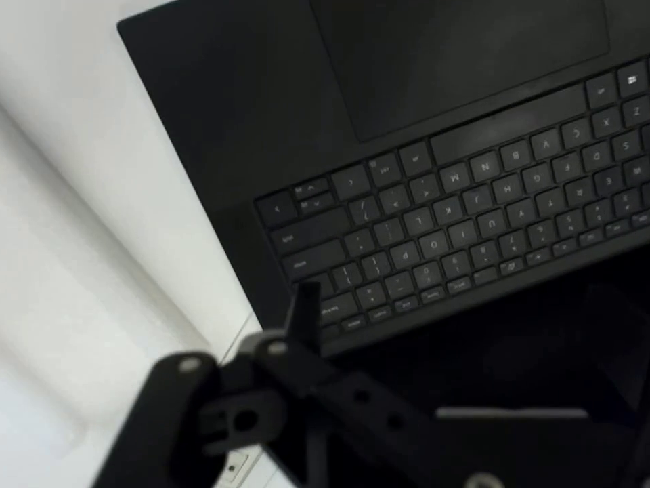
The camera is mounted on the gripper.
Operator: Between point (387,152) and the keyboard @ (495,204), how far is it? Use a full sentence. (Use "None" if it's out of view.)
Robot: Measured in 3D, the distance from the keyboard @ (495,204) to point (387,152) is 0.075 metres.
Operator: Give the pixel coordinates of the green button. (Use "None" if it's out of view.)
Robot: None
